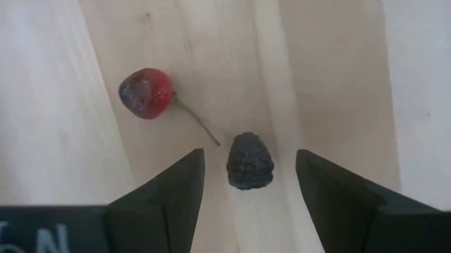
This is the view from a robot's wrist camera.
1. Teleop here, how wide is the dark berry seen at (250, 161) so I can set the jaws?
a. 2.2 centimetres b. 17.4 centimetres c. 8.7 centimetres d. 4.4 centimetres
a
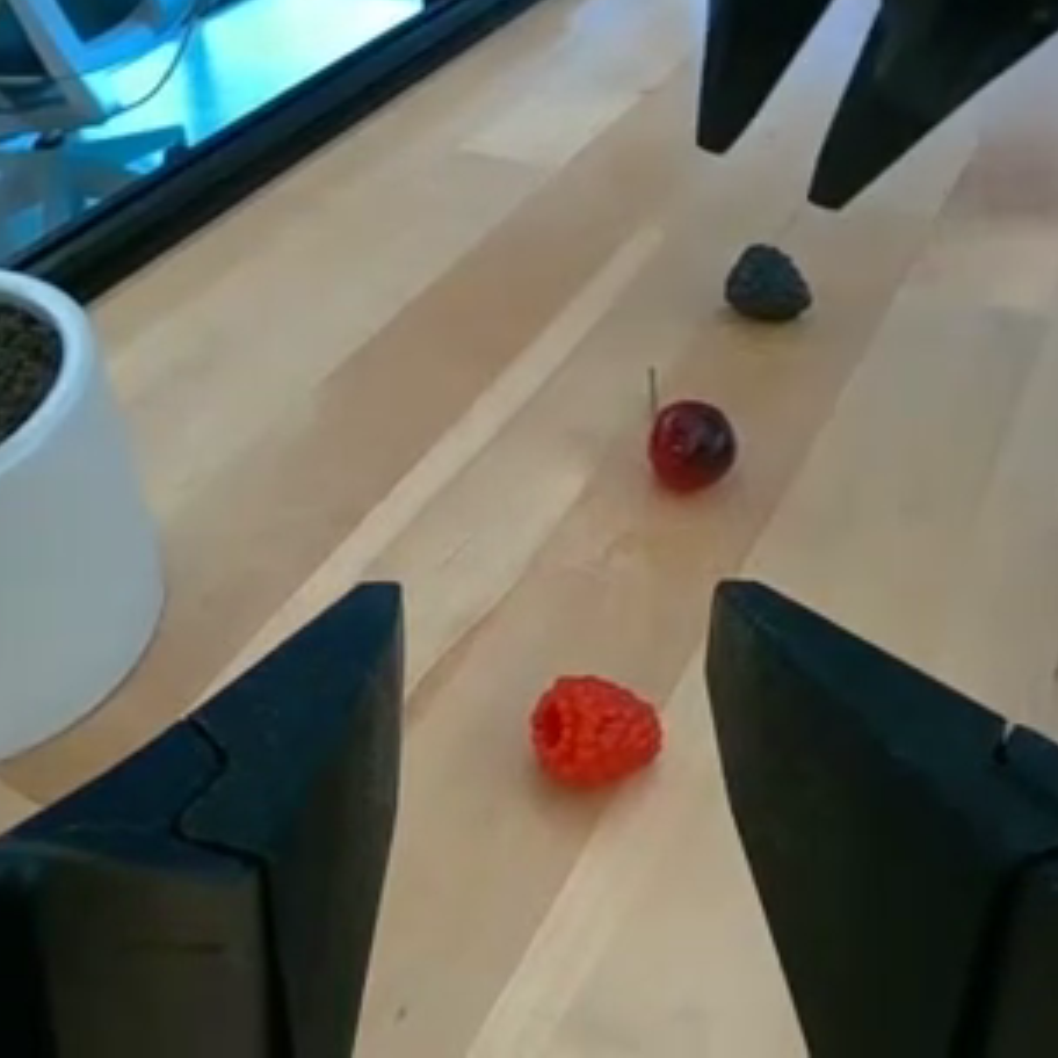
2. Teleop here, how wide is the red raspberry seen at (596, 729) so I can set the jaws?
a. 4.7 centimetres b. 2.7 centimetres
b
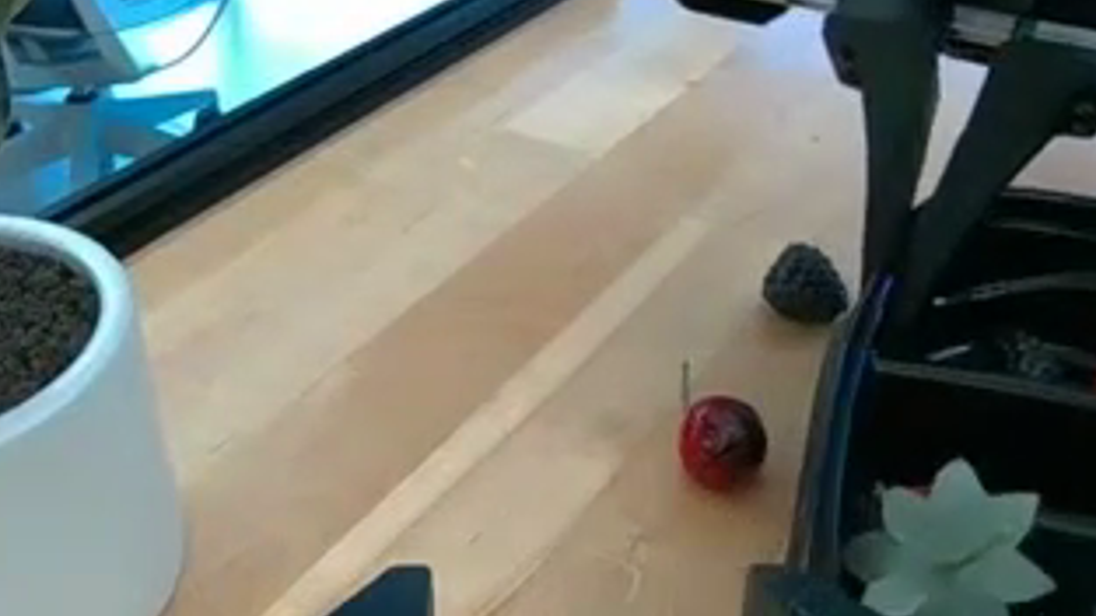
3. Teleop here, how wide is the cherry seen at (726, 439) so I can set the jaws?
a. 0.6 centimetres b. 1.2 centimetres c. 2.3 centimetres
c
